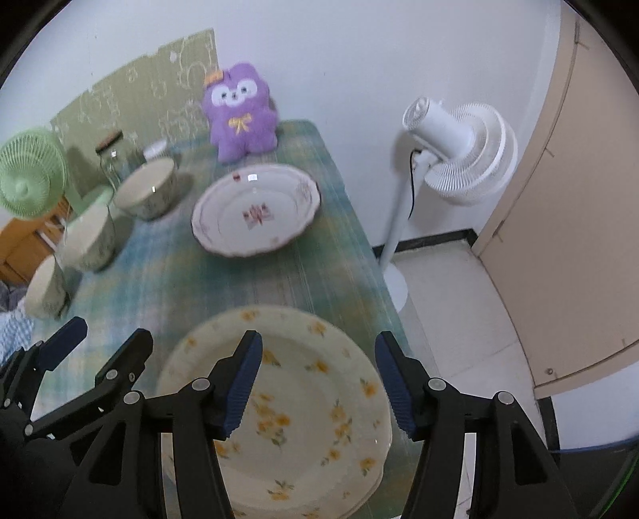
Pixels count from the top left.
In this image, the depth of the surface at (489,184) is roughly 39.8 cm.
In this image, the depth of the surface at (328,79) is roughly 43.6 cm.
In this image, the depth of the surface at (290,403) is roughly 18.9 cm.
In this image, the depth of the surface at (376,75) is roughly 43.6 cm.
In this image, the depth of the surface at (270,214) is roughly 32.5 cm.
In this image, the depth of the surface at (165,306) is roughly 26.4 cm.
The surface at (376,75) and the surface at (290,403) are 65.6 cm apart.
